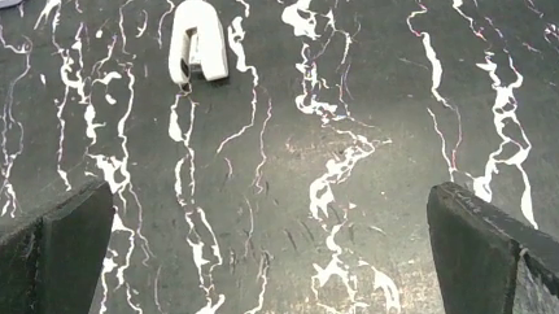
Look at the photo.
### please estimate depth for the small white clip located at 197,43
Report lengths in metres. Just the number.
0.427

